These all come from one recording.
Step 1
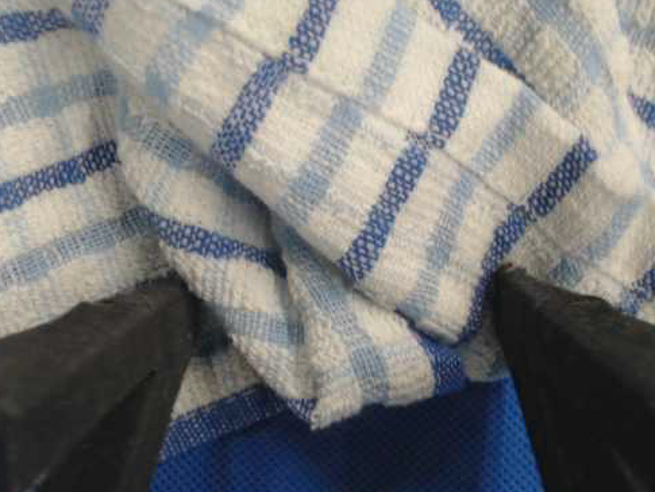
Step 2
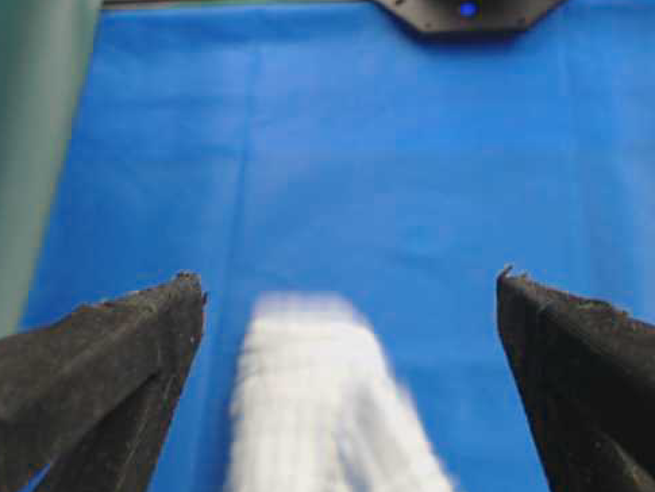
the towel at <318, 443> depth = 562 mm
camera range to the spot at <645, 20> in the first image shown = 169 mm
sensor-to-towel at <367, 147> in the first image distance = 146 mm
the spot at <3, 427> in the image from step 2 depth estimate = 92 mm
